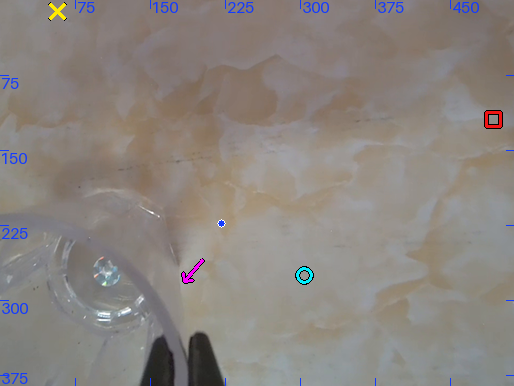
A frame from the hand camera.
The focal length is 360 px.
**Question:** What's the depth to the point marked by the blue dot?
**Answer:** 6.8 inches.

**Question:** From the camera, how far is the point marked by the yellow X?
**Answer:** 6.6 inches.

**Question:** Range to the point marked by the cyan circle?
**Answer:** 6.8 inches.

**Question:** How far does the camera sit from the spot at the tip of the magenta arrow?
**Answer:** 6.9 inches.

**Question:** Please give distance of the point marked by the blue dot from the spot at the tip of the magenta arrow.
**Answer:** 1.3 inches.

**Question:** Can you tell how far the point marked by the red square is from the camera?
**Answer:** 6.5 inches.

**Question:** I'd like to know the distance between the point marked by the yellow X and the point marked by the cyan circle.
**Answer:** 7.0 inches.

